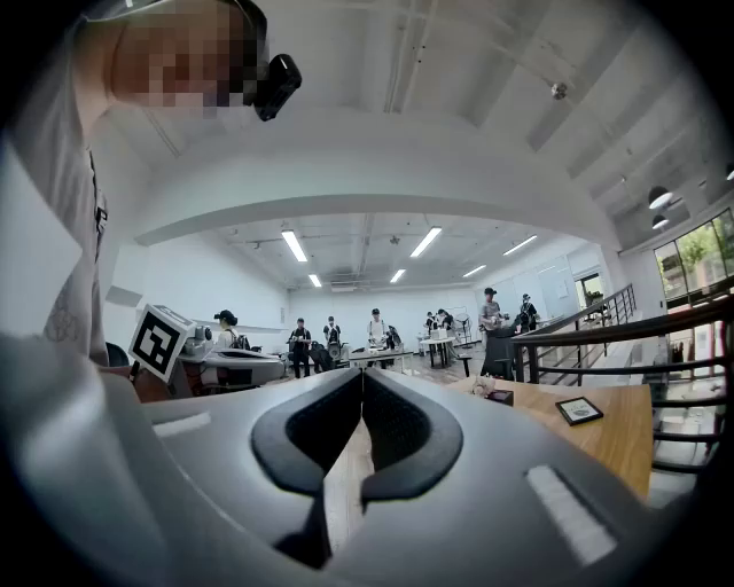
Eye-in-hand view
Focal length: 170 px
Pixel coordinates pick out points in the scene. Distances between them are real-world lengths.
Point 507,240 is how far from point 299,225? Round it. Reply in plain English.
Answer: Point 507,240 lies at a distance from point 299,225 of about 6.6m.
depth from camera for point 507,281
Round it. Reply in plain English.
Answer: The distance between the lens and point 507,281 is 5.3m.
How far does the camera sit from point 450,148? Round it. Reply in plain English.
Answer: Point 450,148 has a depth from the camera of 1.4m.
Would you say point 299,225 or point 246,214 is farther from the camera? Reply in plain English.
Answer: Measured from the camera, the farther of point 299,225 and point 246,214 is point 299,225.
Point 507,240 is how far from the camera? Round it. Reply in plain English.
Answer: The camera is separated from point 507,240 by 5.0m.
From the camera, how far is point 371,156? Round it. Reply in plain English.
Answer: In camera coordinates, point 371,156 has a depth of 1.3m.
